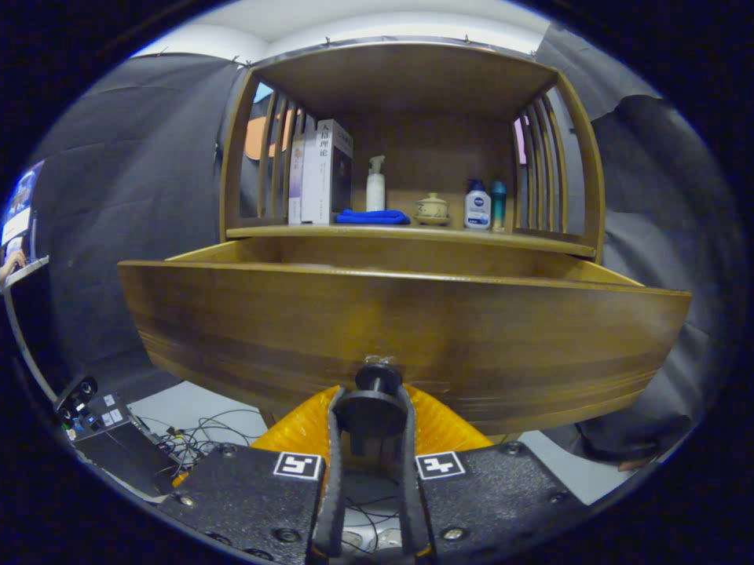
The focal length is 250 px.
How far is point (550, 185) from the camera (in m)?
0.337
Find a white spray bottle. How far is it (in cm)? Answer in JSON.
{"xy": [376, 184], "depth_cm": 55.3}
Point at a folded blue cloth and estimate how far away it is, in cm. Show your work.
Pixel: (372, 216)
Opposite edges: (334, 217), (409, 217)
Apparent size = 409 − 334 = 75 px
Real size ≈ 15.0 cm
Depth = focal length × real size / apparent size = 250 × 15.0 / 75 = 50.0 cm
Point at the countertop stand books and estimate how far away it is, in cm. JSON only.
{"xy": [321, 173], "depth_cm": 46.0}
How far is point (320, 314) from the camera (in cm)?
13.2
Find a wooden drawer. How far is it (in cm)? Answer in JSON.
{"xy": [408, 329], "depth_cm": 12.9}
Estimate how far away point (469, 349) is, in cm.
12.9
